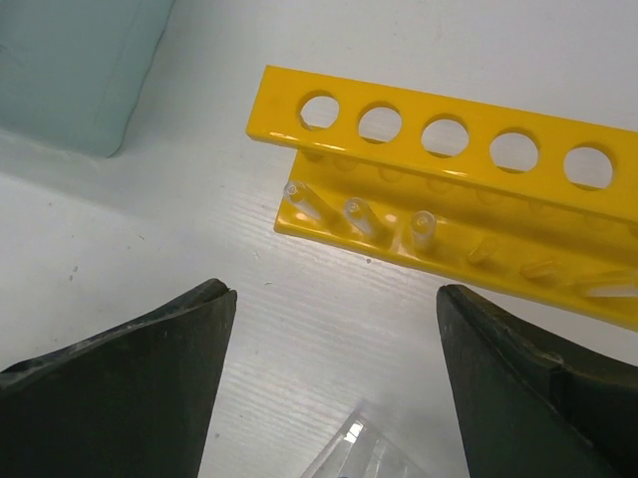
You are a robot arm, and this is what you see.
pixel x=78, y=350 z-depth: 0.086 meters
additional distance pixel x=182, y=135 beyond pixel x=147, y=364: 0.250 meters
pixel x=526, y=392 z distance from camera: 0.078 meters
